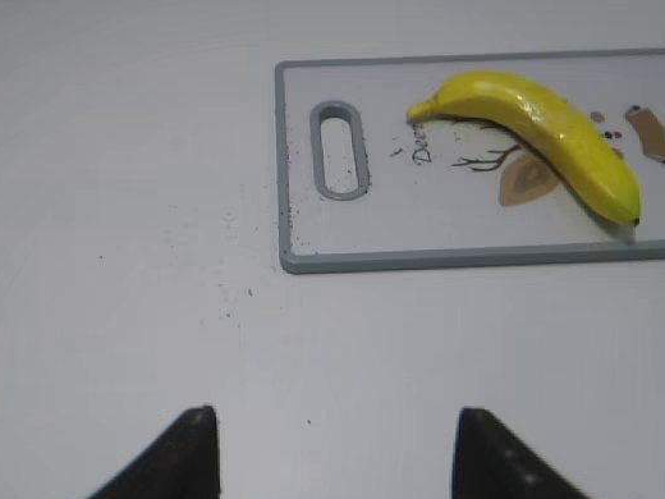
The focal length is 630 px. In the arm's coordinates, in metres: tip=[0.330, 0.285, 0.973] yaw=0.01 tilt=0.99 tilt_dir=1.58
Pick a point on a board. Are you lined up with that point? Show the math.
Board: pixel (296, 193)
Spot straight below the gripper: below the picture
Gap right in the picture ≈ -0.026 m
Gap up in the picture ≈ 0.285 m
Picture right, in the arm's axes = (cos(yaw), sin(yaw)) = (cos(0.01), sin(0.01)) = (1.000, 0.010)
Picture up, in the arm's axes = (-sin(yaw), cos(yaw)) = (-0.010, 1.000)
Move = gap right × picture right + gap up × picture up = -0.026 × (1.000, 0.010) + 0.285 × (-0.010, 1.000) = (-0.029, 0.285) m
Goal = tip + move = (0.330, 0.285) + (-0.029, 0.285) = (0.301, 0.570) m
Distance to move = √((-0.029)² + 0.285²) = 0.286 m
Lined up (within 0.02 m)? 0.286 ≥ 0.02, so no
